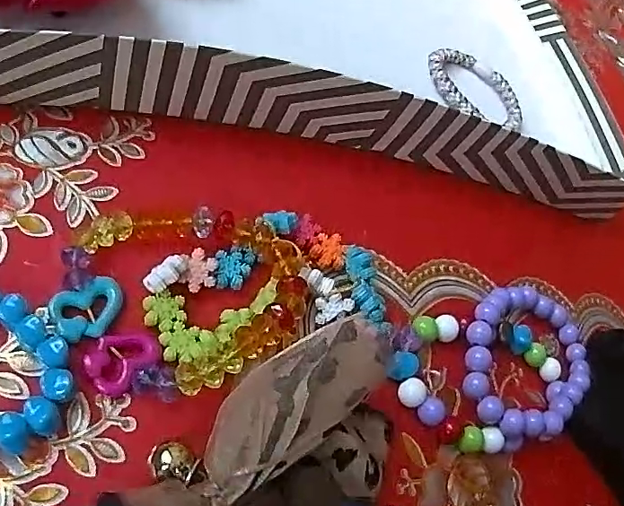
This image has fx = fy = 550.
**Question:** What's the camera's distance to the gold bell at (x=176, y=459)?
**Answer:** 13.1 cm

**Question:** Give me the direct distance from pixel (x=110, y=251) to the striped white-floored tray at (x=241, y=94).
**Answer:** 7.1 cm

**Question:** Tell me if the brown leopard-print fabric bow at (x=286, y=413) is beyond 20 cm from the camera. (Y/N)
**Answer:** N

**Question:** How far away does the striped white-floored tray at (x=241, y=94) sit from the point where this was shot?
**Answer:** 18.8 cm

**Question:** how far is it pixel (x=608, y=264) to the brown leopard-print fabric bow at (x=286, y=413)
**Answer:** 21.4 cm

